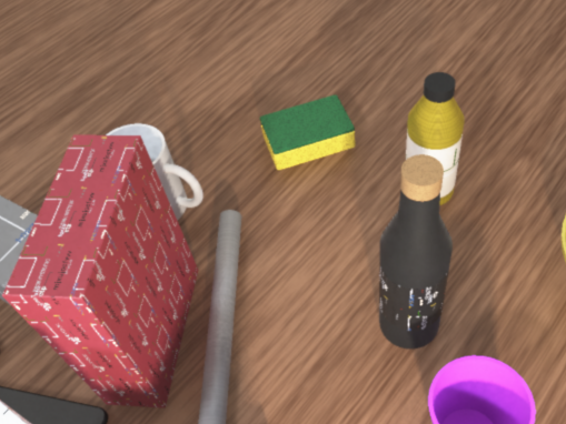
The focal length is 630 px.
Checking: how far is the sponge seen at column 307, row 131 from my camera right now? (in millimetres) 755 mm
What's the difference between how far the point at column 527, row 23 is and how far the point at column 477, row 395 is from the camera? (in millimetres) 346 mm
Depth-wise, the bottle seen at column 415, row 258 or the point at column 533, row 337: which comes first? the bottle seen at column 415, row 258
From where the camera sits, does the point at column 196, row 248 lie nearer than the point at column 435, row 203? nope
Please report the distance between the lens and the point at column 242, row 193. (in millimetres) 752 mm
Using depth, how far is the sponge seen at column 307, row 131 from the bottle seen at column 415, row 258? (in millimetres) 308 mm
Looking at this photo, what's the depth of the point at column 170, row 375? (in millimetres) 611 mm
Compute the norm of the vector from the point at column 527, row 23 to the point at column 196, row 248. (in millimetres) 572 mm
